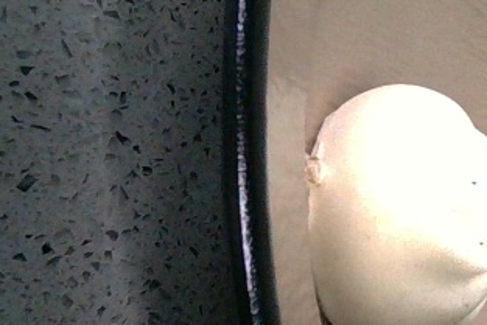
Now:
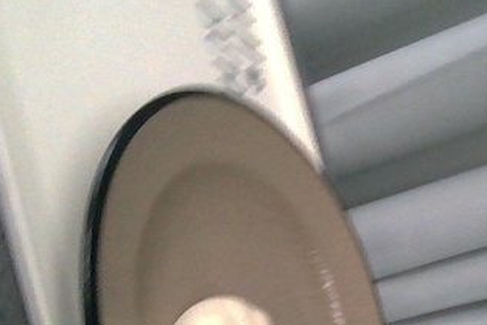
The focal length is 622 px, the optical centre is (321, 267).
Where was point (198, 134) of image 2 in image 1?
out of view
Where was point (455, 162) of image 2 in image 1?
out of view
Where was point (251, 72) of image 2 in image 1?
out of view
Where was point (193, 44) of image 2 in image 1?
out of view
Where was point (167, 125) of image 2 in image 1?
out of view
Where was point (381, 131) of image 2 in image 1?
out of view
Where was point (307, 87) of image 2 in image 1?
out of view
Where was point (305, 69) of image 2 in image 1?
out of view
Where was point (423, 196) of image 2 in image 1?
out of view
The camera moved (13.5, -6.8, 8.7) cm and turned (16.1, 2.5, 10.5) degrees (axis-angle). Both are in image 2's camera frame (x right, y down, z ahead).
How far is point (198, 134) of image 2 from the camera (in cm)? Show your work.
Match in image 1: out of view, so can't triangulate
Estimated depth: about 26.9 cm
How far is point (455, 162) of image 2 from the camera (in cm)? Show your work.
Match in image 1: out of view, so can't triangulate
Estimated depth: about 48.5 cm
